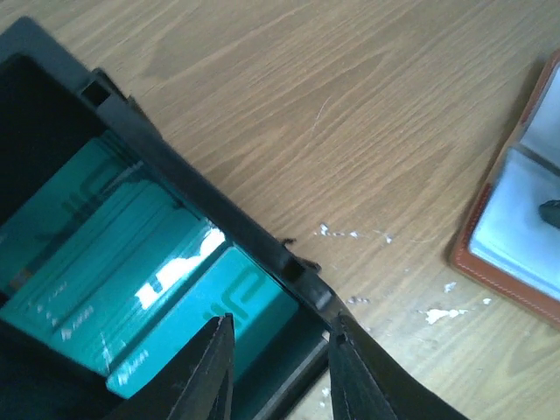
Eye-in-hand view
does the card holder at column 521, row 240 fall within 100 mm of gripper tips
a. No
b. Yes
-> a
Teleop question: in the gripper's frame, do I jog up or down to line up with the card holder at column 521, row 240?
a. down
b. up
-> a
